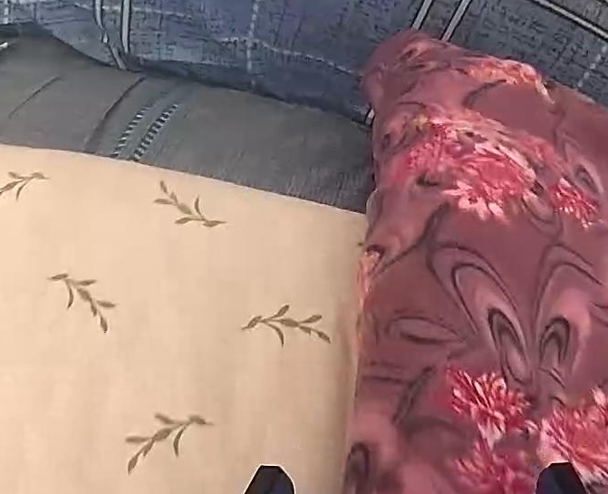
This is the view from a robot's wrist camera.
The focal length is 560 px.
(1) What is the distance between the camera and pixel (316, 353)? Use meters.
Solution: Around 0.166m
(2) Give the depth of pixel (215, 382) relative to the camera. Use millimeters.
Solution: Around 152mm
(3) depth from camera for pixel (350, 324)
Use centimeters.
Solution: Around 17.5cm
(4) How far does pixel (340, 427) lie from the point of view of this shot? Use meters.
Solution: Around 0.152m
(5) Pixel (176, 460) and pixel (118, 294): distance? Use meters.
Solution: Around 0.054m
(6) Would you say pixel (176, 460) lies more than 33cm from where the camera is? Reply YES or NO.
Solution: NO
